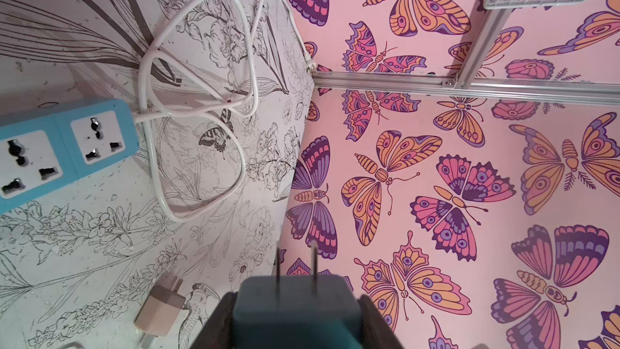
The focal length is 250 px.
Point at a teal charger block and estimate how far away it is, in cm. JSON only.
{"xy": [296, 325], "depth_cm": 7.6}
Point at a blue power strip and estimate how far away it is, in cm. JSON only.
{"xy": [17, 156], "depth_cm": 16.2}
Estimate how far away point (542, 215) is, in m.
0.552
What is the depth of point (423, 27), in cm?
56.1
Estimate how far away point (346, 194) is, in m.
0.706
